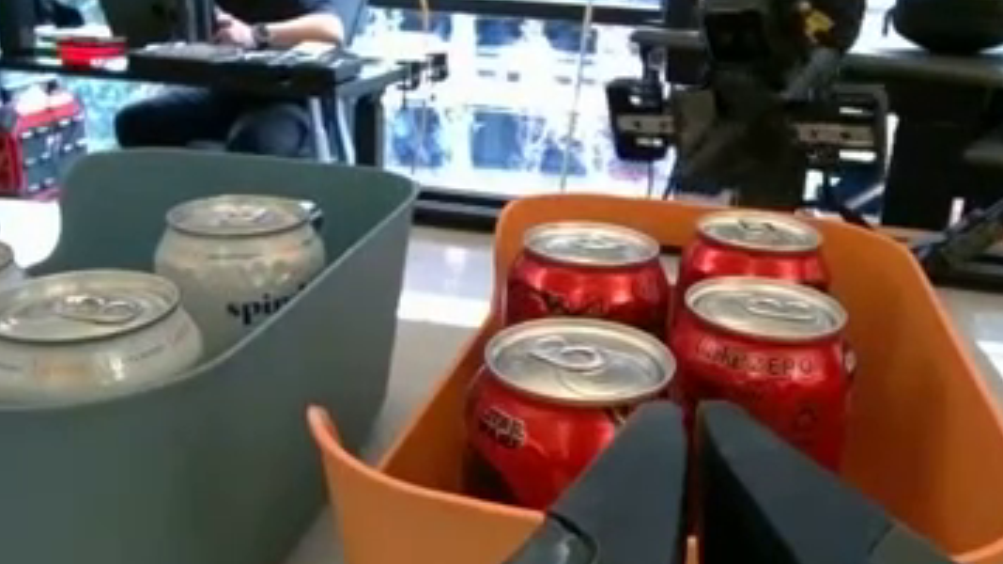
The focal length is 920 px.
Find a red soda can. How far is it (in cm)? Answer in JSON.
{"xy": [573, 368], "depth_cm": 26.9}
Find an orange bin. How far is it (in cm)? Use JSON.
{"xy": [936, 461], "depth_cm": 29.6}
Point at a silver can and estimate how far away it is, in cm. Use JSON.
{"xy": [91, 334], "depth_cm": 26.5}
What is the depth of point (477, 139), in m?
2.847
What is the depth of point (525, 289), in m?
0.369
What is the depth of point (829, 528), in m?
0.072
